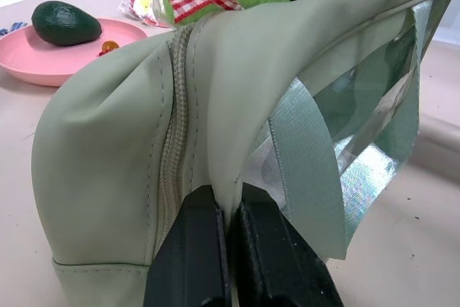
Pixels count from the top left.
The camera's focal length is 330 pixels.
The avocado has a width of 2.2 inches.
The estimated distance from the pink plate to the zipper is 16.0 inches.
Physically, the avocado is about 3.3 inches in length.
